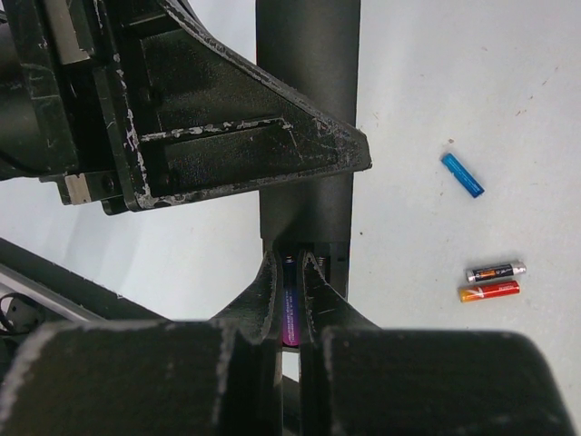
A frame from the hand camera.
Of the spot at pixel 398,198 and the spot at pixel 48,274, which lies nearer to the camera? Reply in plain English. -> That's the spot at pixel 398,198.
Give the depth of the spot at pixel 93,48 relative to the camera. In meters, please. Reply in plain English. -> Estimated at 0.108 m.
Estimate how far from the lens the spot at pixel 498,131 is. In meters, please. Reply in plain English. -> It's roughly 0.297 m from the lens.
